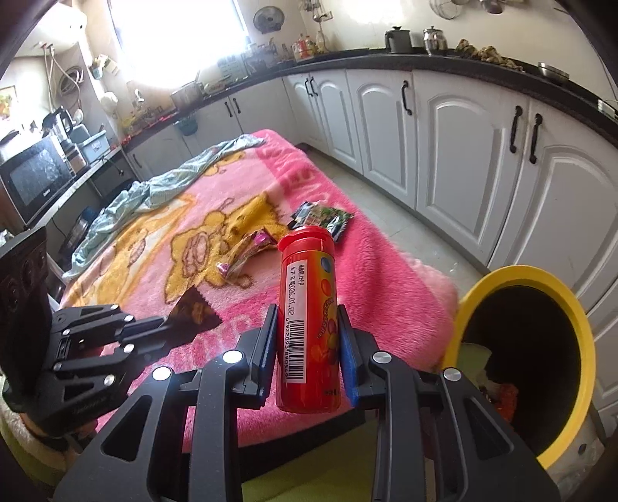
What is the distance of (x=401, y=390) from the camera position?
0.206 feet

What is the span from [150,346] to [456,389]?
162 mm

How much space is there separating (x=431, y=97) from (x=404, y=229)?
2.012 feet

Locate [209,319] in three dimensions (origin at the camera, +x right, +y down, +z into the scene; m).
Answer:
(-0.067, 0.045, 0.148)

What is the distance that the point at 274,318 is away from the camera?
107mm

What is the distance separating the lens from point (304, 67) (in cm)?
102.9

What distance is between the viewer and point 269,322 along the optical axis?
102 millimetres

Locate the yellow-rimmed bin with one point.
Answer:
(579, 332)

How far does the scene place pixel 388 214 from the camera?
1105mm

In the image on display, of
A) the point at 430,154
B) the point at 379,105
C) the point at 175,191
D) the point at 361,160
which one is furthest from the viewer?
the point at 361,160

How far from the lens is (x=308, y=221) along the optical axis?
299 millimetres

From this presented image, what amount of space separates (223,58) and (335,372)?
93.42 inches

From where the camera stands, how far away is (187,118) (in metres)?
1.263

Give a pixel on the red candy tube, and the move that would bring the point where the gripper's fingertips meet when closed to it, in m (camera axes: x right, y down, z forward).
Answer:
(309, 324), offset (0.000, -0.006, -0.031)

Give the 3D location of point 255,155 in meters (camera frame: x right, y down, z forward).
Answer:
(-0.128, -0.246, 0.550)

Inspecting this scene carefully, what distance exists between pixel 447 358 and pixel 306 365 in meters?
0.170

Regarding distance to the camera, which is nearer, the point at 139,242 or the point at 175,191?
the point at 139,242

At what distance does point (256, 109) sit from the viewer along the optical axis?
1.469 meters

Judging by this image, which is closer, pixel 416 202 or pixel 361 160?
pixel 416 202
